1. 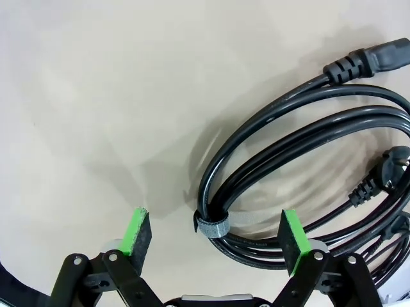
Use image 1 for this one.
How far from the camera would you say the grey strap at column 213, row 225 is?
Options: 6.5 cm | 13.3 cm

13.3 cm

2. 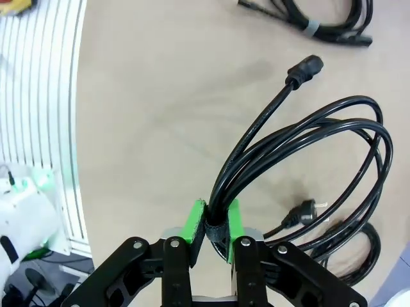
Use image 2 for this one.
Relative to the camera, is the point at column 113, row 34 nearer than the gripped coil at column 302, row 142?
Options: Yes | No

No

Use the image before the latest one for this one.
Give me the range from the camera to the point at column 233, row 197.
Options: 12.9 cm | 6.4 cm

12.9 cm

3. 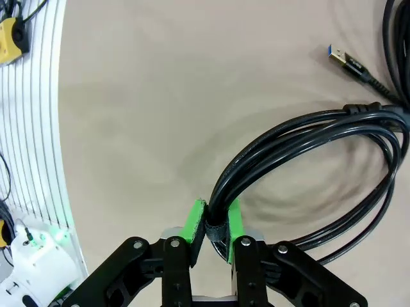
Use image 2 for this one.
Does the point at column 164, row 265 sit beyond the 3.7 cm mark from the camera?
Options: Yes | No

Yes

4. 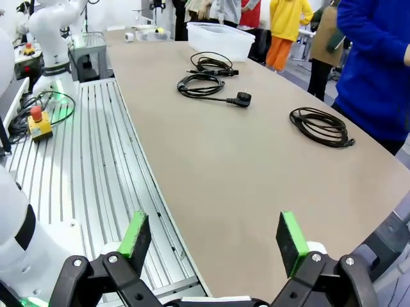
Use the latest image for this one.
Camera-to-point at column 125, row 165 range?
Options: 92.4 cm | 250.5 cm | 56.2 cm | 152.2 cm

56.2 cm

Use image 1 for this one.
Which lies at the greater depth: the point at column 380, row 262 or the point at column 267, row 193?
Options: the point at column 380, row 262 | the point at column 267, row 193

the point at column 380, row 262

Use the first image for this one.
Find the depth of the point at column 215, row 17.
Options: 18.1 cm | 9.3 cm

9.3 cm

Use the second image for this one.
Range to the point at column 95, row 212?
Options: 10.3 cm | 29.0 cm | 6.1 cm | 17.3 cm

29.0 cm

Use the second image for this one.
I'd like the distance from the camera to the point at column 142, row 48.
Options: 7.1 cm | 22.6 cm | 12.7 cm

22.6 cm

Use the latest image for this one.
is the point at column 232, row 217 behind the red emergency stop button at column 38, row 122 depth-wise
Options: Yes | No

No

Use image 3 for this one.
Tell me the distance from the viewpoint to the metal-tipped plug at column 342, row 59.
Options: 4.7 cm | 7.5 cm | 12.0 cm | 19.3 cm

12.0 cm

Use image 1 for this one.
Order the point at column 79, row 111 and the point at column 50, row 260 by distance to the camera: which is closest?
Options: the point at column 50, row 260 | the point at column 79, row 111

the point at column 79, row 111

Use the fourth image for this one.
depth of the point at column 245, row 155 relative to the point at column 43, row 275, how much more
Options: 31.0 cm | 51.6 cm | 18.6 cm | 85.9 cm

18.6 cm

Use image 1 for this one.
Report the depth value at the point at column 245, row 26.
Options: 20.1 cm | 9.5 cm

9.5 cm

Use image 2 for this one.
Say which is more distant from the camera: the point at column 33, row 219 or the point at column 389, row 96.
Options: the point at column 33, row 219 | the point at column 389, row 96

the point at column 33, row 219

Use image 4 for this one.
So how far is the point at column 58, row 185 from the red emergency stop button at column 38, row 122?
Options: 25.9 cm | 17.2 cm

25.9 cm

